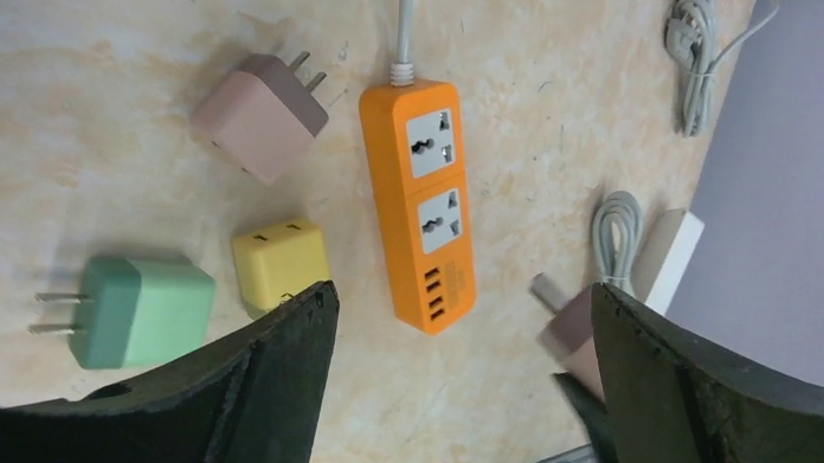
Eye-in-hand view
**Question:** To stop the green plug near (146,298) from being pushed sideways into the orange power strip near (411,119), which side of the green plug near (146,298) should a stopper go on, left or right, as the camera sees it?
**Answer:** Right.

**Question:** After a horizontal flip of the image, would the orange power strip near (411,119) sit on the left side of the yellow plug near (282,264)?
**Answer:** Yes.

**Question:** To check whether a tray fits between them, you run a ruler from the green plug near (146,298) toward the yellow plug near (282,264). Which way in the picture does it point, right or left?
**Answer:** Right.

